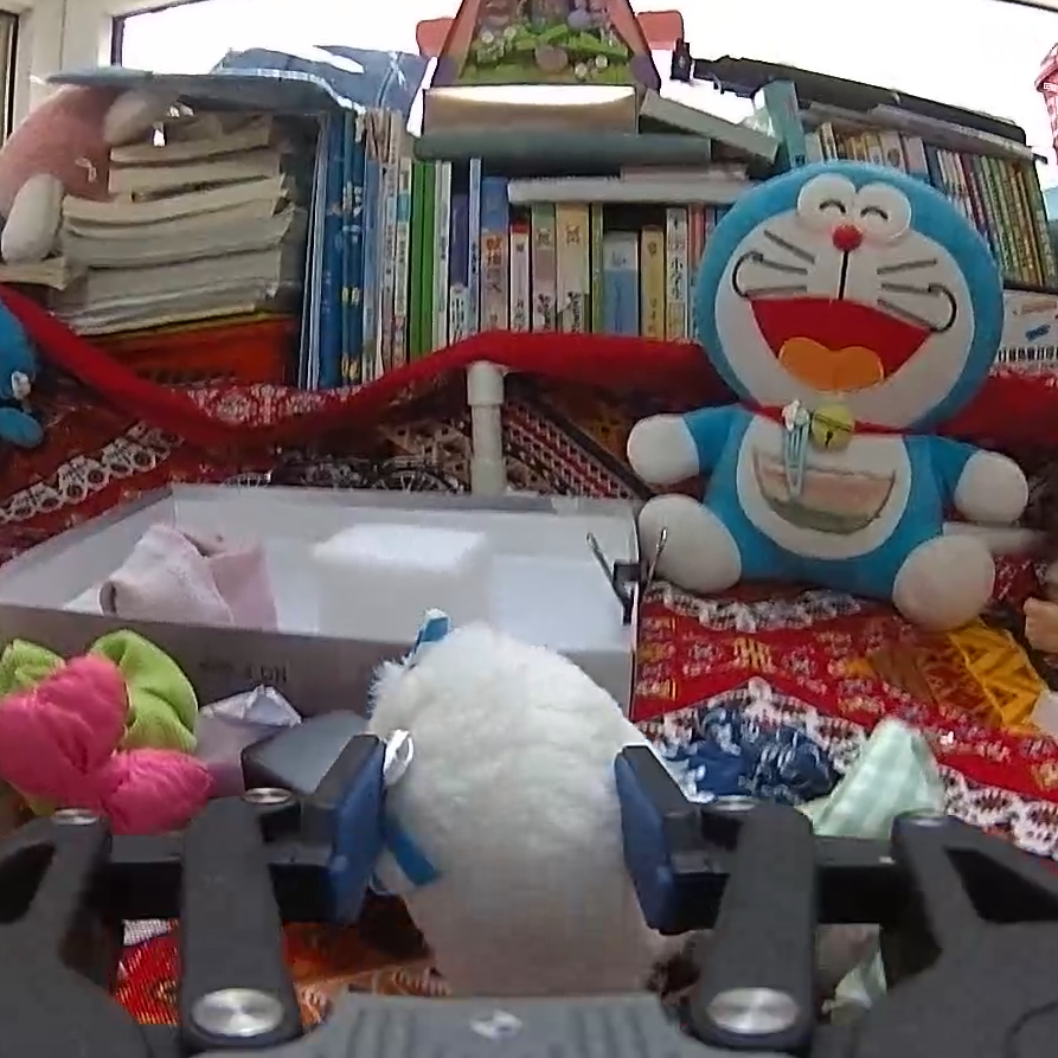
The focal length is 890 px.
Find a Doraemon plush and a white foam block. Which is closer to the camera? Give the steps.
Doraemon plush: pixel (848, 302), depth ≈ 41.3 cm
White foam block: pixel (380, 575), depth ≈ 34.5 cm
Compare the depths: 34.5 < 41.3
Closer to the camera: white foam block
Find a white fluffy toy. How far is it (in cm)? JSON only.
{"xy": [506, 864], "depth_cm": 11.8}
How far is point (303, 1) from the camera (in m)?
0.783
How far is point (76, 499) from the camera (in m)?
0.624
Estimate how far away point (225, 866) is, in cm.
8.0
